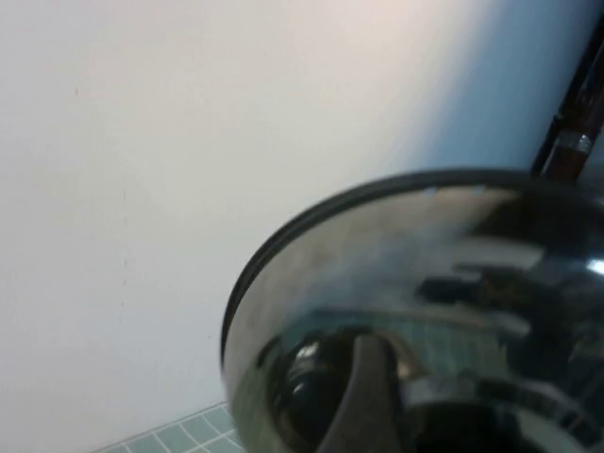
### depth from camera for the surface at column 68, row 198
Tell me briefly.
Estimated at 38.7 cm.

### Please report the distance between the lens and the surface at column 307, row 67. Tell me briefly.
Looks like 52.0 cm.

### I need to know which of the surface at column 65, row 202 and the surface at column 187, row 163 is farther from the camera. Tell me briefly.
The farther one is the surface at column 187, row 163.

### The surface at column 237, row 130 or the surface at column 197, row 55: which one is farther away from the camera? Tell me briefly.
The surface at column 237, row 130 is further away.

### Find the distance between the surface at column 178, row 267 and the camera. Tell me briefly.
I'd estimate 51.7 cm.

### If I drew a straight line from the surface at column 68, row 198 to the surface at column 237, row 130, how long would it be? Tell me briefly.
approx 15.6 cm

